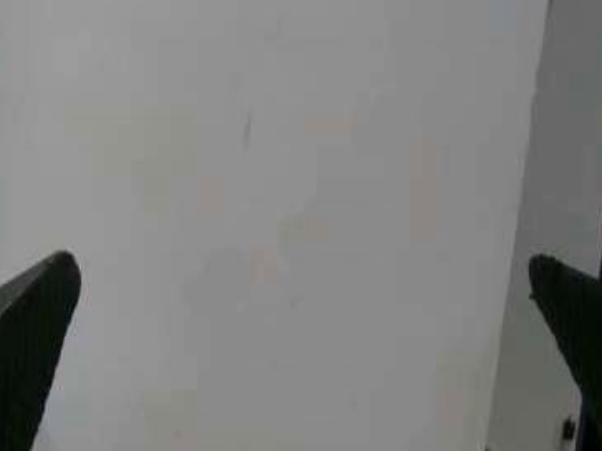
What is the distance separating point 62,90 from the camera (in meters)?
0.44

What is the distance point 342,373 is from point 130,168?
222mm

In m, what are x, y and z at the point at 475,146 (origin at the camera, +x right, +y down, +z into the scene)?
(0.148, -0.050, 0.484)

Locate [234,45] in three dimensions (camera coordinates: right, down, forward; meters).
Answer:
(-0.058, -0.115, 0.465)

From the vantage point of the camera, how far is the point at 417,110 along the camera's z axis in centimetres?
48.0

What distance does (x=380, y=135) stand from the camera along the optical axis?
47.5 cm

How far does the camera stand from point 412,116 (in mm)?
480

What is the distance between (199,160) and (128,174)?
0.201ft

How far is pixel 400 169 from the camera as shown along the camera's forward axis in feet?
1.56

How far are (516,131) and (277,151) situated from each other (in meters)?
0.21

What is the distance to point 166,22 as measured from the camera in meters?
0.46

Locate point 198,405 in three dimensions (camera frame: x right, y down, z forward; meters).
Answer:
(-0.087, 0.113, 0.437)

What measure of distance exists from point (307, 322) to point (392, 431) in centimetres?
9.9

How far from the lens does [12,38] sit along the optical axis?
44.1 centimetres

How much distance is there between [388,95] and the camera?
0.48m

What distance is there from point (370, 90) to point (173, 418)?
0.27 m

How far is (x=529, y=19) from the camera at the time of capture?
49.9cm

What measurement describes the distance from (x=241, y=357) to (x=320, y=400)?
72 mm
